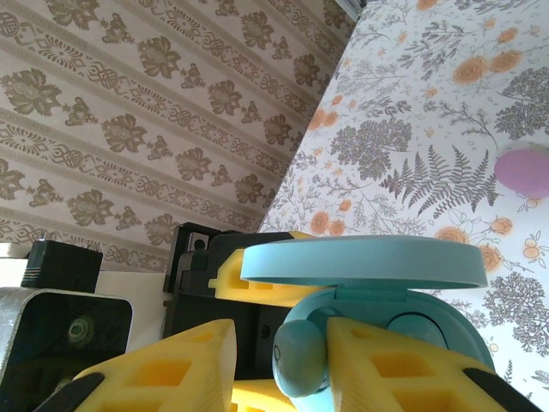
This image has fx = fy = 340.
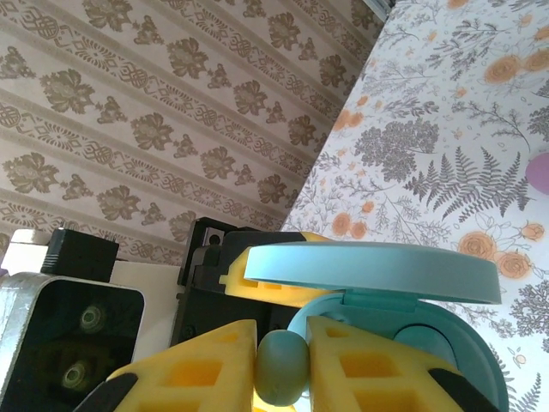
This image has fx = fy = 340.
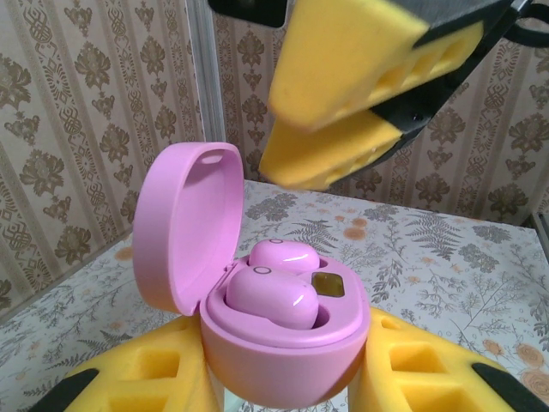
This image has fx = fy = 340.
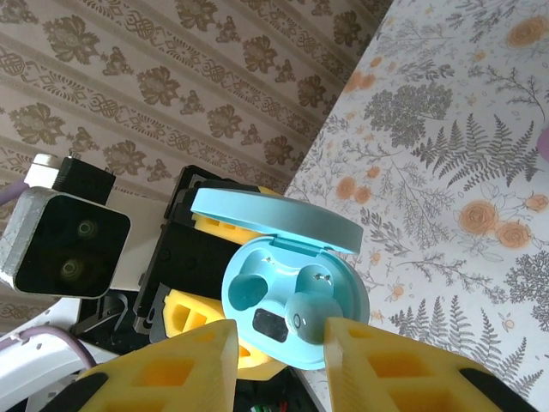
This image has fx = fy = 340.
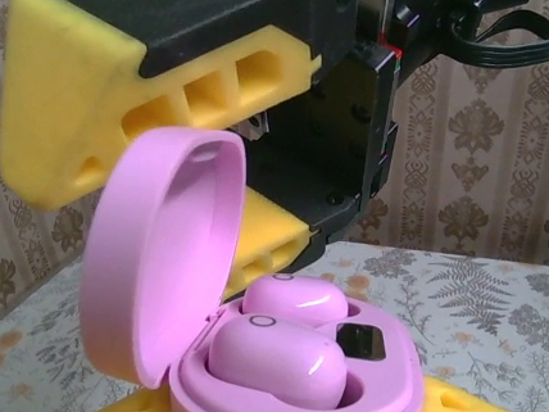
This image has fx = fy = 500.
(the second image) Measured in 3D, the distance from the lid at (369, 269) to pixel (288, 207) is 28 inches.
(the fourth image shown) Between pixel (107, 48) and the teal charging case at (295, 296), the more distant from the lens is pixel (107, 48).
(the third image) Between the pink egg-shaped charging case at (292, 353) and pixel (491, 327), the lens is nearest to the pink egg-shaped charging case at (292, 353).
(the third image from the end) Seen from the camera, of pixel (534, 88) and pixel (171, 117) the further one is pixel (171, 117).
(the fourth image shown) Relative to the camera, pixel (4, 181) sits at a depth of 21 inches.
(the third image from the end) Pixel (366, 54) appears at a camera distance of 3 inches.
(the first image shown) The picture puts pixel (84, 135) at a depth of 21 inches.
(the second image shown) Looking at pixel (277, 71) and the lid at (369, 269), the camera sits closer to the lid at (369, 269).
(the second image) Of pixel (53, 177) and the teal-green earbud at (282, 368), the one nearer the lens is the teal-green earbud at (282, 368).
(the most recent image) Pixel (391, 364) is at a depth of 3 inches.
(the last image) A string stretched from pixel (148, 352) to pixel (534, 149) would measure 26 inches.
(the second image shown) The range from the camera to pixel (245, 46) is 24 inches.
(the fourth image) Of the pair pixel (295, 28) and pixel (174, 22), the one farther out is pixel (295, 28).
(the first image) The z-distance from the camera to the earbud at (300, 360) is 3 inches.
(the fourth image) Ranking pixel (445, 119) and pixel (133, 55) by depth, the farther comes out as pixel (133, 55).
